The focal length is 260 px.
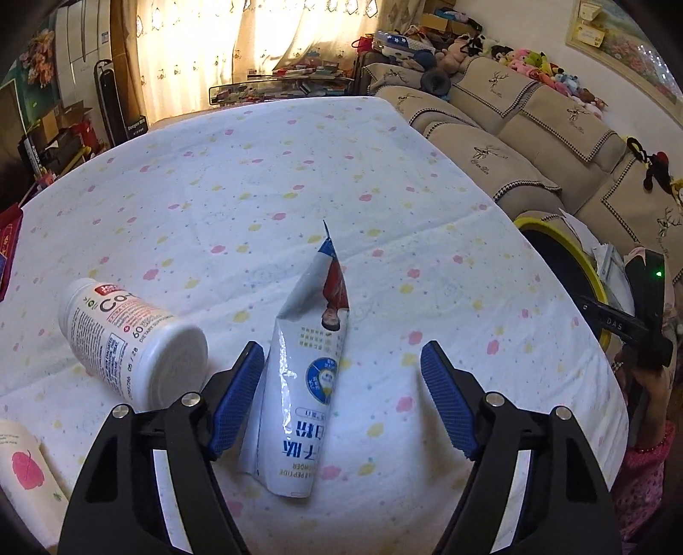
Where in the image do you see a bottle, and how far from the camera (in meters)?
(132, 337), 0.071 meters

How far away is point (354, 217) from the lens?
18.5 centimetres

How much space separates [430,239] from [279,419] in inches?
6.09

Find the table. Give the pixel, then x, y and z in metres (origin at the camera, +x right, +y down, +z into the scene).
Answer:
(299, 179), at (-0.033, -0.083, 0.202)

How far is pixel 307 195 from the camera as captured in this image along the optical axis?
0.632 ft

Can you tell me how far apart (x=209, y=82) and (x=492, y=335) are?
9.074 ft

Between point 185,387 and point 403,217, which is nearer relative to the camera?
point 185,387

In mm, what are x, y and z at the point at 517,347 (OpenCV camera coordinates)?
(119, 44, 141)

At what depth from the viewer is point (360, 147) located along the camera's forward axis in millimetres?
246

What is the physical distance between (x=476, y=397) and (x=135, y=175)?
0.307 m

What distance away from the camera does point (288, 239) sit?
16.5 cm

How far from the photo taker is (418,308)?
0.149 metres

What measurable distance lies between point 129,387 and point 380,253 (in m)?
0.155

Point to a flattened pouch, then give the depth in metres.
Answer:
[307,372], 0.107 metres

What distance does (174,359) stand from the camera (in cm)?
7.8

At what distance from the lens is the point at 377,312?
144mm

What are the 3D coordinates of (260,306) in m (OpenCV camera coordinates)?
(-0.043, 0.013, 0.136)

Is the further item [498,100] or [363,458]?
[498,100]

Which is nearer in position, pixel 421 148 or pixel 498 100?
pixel 421 148

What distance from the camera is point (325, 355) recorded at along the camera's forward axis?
11.4cm
